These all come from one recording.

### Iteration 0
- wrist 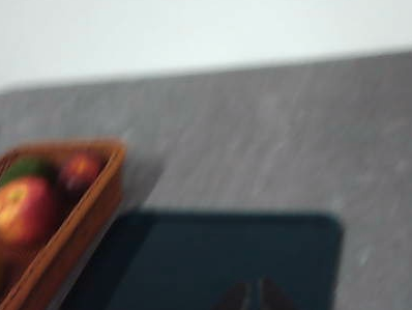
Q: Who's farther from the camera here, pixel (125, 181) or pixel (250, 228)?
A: I think pixel (125, 181).
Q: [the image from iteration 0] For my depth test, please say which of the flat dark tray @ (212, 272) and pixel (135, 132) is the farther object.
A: Pixel (135, 132) lies farther out.

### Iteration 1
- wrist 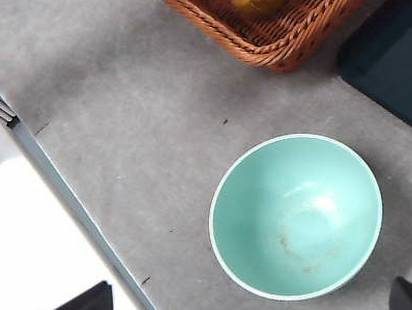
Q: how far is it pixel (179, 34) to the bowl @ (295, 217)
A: I'd say 250 mm.
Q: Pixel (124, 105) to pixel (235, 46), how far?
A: About 154 mm.

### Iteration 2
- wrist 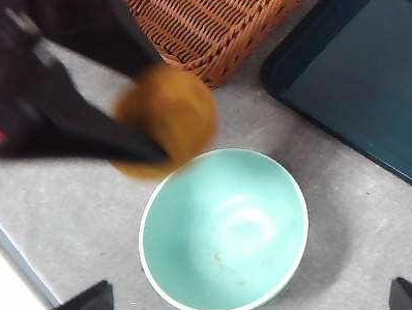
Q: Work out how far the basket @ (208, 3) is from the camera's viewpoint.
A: The camera is 482 mm from the basket @ (208, 3).
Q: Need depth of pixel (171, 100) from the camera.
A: Estimated at 234 mm.
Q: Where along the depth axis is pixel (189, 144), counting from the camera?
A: I'd say 243 mm.
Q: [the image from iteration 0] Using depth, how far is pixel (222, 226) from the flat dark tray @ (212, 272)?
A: Just about 61 mm.
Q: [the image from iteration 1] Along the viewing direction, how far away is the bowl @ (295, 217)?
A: Somewhere near 362 mm.
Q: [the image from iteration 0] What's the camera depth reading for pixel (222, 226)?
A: It's roughly 504 mm from the lens.
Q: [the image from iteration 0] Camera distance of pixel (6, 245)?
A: About 583 mm from the camera.
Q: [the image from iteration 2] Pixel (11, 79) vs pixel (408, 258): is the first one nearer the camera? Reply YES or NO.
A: YES
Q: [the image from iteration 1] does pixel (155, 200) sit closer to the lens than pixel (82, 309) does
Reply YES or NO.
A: NO
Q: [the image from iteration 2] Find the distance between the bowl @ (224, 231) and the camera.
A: About 375 mm from the camera.
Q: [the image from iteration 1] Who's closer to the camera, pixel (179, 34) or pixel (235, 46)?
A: Pixel (235, 46), by the look of it.
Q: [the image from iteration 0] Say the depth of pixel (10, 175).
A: Roughly 591 mm from the viewpoint.
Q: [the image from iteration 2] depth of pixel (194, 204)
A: 365 mm from the camera.
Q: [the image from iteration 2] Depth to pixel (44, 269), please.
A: 408 mm.
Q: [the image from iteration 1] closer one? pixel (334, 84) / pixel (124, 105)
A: Pretty sure it's pixel (334, 84).
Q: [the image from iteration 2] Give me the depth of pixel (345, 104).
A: About 390 mm from the camera.
